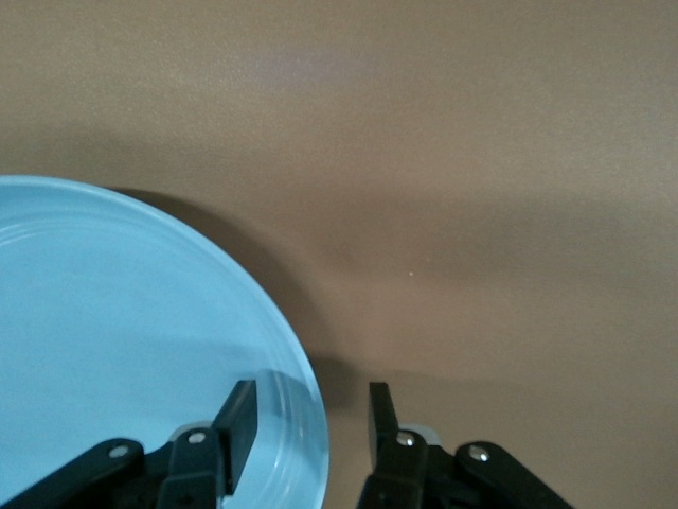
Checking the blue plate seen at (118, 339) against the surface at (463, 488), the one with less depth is the surface at (463, 488).
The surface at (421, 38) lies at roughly 5.5 inches from the camera.
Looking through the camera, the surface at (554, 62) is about 5.5 inches away.
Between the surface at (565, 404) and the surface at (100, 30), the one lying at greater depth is the surface at (565, 404).
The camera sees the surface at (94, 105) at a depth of 5.8 inches.
